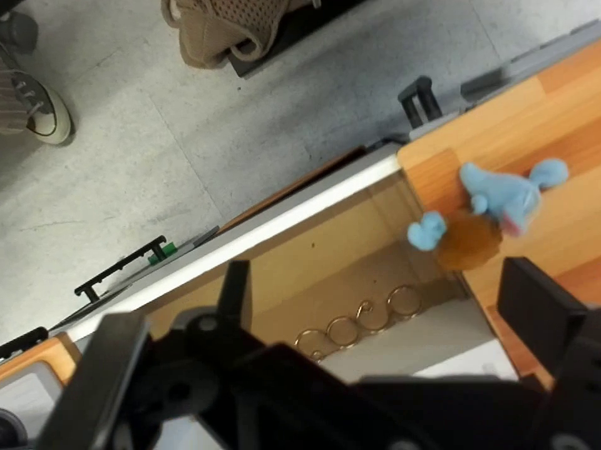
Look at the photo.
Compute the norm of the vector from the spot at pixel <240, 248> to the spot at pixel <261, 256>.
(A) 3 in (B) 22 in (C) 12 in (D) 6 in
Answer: (A)
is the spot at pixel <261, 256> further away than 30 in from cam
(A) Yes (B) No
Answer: (B)
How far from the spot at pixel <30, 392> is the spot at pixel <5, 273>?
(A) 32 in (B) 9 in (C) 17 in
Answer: (A)
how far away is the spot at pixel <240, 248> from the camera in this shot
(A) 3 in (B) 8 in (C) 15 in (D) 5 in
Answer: (C)
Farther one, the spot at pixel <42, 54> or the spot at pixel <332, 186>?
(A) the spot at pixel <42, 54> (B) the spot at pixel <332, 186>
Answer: (A)
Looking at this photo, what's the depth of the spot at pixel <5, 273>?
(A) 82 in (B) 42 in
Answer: (B)
